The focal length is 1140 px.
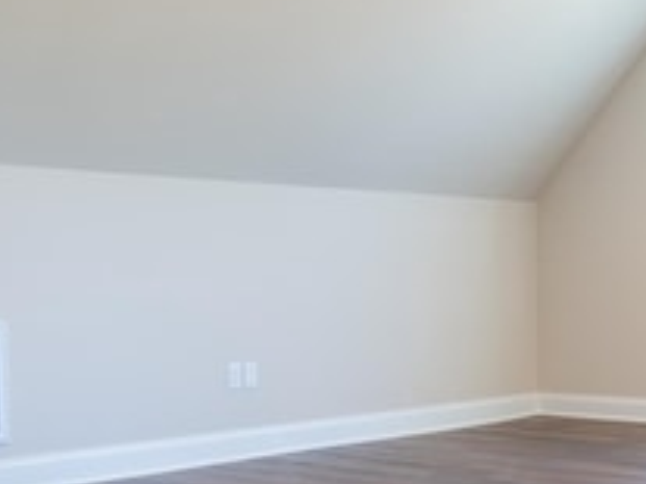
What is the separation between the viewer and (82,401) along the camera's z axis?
198 inches

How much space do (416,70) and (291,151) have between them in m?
0.73

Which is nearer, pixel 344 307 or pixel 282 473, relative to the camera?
pixel 282 473

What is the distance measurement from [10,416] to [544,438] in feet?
9.06

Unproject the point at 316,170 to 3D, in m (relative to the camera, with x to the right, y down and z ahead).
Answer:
(-0.02, -0.36, 5.87)

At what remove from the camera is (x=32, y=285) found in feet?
16.1

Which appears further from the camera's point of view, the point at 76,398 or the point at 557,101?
the point at 557,101

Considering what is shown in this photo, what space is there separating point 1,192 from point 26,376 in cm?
77

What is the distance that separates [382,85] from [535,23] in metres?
0.89

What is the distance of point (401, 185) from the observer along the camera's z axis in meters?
6.36

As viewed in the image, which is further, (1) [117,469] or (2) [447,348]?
(2) [447,348]

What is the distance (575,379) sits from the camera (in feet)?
22.8

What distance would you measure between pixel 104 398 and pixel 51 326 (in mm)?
411

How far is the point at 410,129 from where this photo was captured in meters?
5.96

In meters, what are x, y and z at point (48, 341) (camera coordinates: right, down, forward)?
(-1.16, 0.43, 4.93)

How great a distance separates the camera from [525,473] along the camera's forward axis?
15.9 ft

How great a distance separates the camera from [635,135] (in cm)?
660

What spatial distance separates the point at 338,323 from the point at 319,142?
1.00 metres

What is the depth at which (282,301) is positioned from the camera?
19.0 feet

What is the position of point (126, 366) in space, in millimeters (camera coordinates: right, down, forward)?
(-879, 569, 5180)

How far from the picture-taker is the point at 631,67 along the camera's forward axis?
6.57 m
